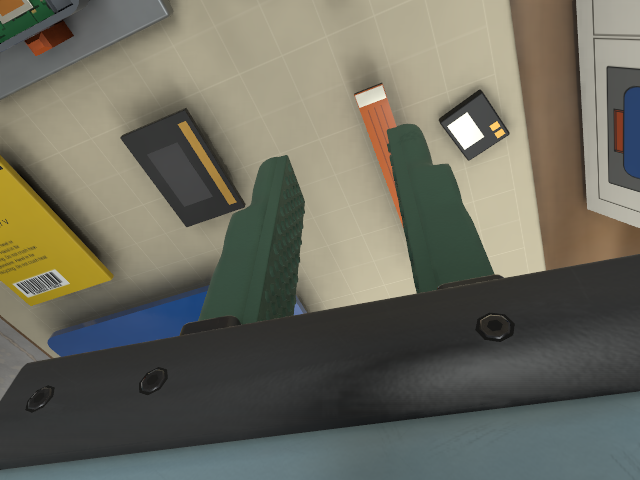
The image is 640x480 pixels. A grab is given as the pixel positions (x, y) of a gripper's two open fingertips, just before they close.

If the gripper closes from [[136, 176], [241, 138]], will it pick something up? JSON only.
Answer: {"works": true}

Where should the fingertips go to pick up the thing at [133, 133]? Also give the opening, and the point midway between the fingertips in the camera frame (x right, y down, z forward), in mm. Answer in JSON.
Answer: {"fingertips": [[141, 182], [243, 143]], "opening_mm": 57, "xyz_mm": [-62, -36, 210]}

